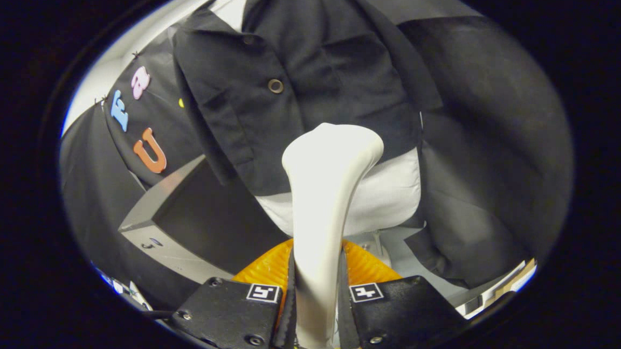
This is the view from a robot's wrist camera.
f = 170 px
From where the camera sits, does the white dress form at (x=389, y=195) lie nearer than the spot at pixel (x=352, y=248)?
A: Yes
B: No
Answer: B
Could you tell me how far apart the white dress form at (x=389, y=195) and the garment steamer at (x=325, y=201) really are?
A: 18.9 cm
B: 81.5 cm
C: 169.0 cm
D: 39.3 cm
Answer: A
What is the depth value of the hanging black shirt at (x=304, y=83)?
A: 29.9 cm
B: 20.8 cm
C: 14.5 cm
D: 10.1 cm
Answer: B
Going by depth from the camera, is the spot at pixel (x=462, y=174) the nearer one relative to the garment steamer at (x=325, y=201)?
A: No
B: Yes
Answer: A
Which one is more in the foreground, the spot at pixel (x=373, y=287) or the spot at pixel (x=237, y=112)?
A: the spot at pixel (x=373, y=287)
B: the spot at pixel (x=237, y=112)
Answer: A
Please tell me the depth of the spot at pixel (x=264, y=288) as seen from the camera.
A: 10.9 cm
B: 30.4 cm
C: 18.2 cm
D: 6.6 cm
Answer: D
